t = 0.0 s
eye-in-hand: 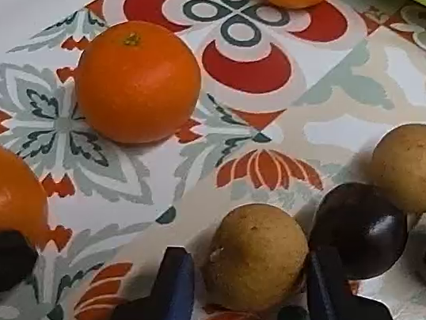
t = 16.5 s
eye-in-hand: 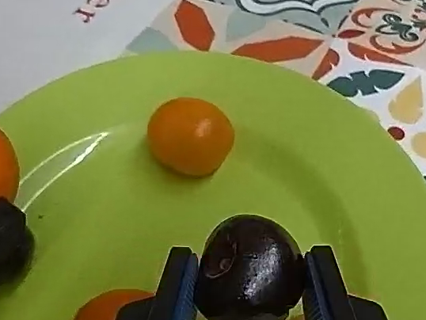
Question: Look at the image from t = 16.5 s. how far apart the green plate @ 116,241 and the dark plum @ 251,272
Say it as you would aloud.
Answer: ninety-eight millimetres

